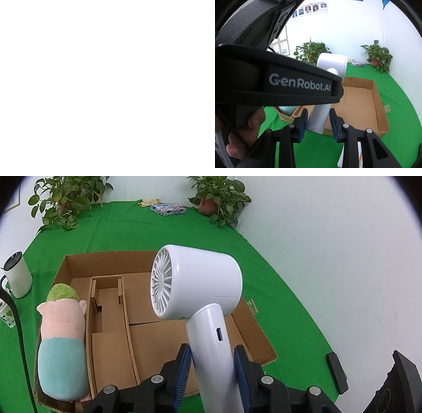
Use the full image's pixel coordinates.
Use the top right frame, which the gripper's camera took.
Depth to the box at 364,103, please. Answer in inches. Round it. It's roughly 15 in from the lens.
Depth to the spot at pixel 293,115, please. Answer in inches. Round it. It's roughly 11 in from the lens.
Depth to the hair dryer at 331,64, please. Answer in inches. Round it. It's roughly 6 in from the lens.
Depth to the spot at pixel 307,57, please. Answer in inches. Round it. It's roughly 39 in from the lens.
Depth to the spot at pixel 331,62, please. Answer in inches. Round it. It's roughly 6 in from the lens.
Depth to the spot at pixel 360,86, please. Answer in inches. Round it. It's roughly 18 in from the lens.
